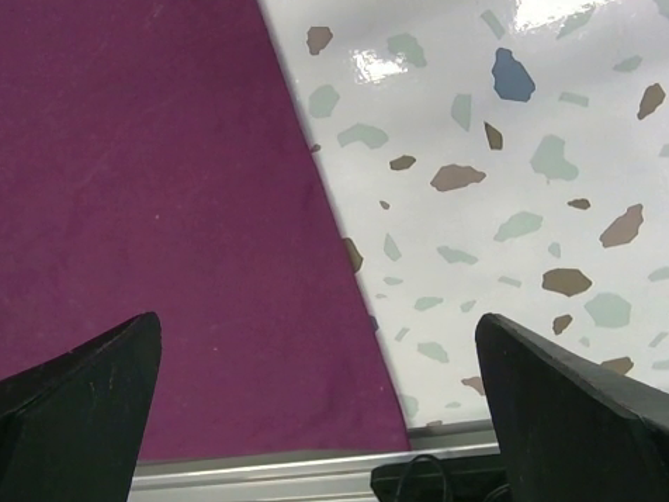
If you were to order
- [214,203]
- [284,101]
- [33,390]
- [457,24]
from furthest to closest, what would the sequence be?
1. [214,203]
2. [284,101]
3. [457,24]
4. [33,390]

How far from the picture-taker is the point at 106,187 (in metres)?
0.25

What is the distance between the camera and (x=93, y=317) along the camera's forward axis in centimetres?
30.4

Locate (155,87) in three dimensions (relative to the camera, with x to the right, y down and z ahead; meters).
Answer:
(-0.071, -0.064, 0.217)

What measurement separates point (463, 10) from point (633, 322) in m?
0.17

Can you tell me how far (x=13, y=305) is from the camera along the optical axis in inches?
12.05

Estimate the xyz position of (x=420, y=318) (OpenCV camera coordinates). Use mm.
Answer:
(43, 34, 276)

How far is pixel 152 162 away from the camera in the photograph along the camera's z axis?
23.9 cm

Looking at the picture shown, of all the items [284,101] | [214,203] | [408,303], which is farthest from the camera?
[408,303]

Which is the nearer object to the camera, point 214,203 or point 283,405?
point 214,203

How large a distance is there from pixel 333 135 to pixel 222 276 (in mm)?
95

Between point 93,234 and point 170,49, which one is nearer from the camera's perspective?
point 170,49

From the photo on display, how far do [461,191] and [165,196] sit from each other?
0.13m

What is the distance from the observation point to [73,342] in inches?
12.53

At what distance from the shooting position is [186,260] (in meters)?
0.27

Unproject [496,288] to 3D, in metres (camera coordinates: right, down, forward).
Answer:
(0.076, 0.018, 0.259)

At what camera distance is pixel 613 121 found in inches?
8.04

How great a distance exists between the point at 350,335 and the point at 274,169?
100mm

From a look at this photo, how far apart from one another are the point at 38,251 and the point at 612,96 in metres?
0.27

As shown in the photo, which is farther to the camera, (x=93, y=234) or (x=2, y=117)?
(x=93, y=234)

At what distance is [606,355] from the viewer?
274 millimetres

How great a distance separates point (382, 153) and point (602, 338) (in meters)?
0.14

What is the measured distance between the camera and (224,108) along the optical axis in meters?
0.22
